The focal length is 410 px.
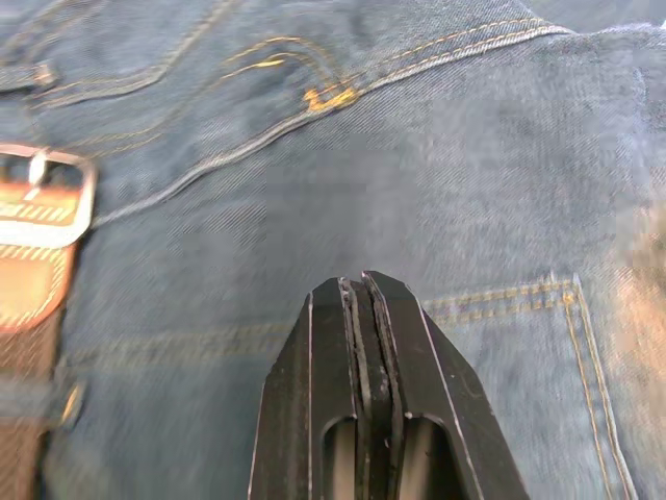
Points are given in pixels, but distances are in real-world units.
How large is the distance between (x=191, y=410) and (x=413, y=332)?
0.116 m

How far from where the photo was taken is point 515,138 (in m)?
0.167

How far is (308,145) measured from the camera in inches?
6.94

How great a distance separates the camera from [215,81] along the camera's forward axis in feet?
0.632

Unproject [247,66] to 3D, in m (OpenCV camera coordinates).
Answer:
(-0.041, -0.084, 0.191)

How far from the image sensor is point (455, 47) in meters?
0.172

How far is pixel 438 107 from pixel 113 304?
15.8cm

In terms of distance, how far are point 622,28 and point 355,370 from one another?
0.195 m

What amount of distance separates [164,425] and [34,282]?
3.05 inches

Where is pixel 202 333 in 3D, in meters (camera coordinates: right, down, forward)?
(-0.052, 0.035, 0.159)

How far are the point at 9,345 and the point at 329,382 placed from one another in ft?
0.520

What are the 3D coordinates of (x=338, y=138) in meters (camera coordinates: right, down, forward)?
(0.002, -0.046, 0.175)

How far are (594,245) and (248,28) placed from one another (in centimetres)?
18.0

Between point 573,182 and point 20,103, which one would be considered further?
point 20,103

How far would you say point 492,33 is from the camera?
171mm

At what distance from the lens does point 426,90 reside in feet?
0.569

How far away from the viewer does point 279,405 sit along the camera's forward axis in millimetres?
60

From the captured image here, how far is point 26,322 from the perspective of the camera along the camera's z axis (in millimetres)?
158

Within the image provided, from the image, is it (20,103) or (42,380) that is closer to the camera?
(42,380)

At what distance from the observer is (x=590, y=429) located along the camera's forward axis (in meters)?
0.138
